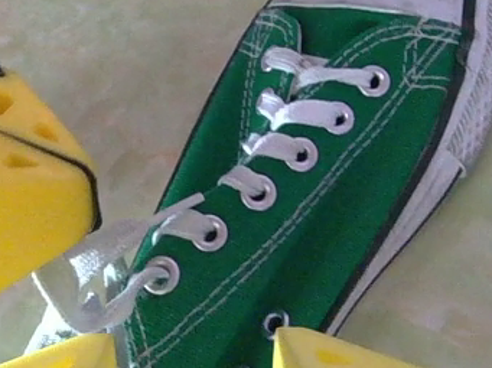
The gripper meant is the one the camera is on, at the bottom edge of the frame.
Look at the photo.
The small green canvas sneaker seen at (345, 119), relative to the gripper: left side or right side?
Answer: right
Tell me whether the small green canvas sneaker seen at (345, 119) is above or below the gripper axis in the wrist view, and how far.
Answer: 9 mm up
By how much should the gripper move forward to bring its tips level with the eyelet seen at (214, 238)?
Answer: 55 mm
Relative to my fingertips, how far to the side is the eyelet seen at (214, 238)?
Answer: 6 mm to the right
